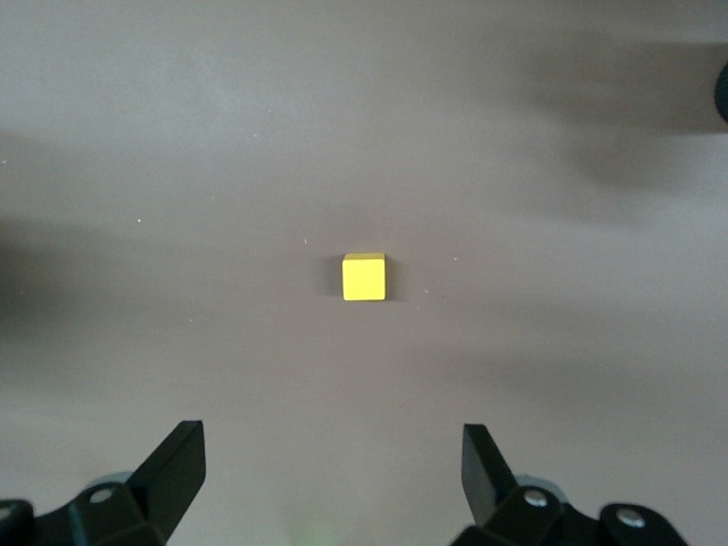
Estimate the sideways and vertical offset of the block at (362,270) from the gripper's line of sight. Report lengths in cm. 0.9 cm to the right and 2.3 cm up
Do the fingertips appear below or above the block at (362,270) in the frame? below
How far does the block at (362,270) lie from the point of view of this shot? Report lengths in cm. 52.5 cm
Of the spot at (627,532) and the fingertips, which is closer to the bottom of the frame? the spot at (627,532)
